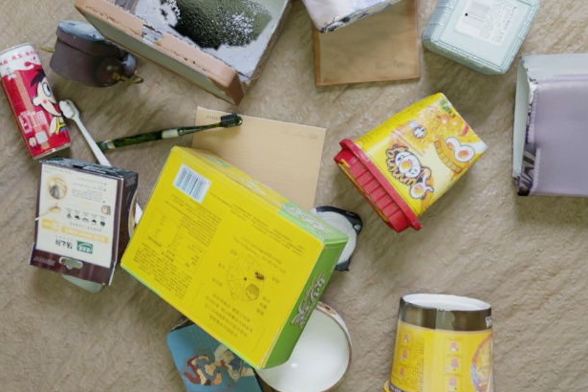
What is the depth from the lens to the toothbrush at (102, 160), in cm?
103.3
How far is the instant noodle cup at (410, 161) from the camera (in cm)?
91.8
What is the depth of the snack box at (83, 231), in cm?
101.7
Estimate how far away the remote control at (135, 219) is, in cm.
105.9
